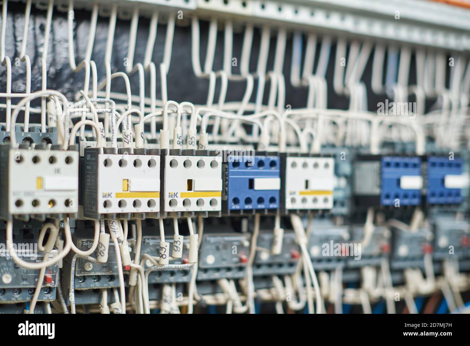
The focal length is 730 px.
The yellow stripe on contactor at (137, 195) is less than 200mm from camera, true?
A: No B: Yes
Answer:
A
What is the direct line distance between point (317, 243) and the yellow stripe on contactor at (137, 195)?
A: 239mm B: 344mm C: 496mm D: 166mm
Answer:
D
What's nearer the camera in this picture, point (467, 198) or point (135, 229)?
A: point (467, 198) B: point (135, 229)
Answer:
B
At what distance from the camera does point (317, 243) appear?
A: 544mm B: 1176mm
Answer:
A
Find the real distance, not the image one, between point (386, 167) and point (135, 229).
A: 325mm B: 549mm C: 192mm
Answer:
C
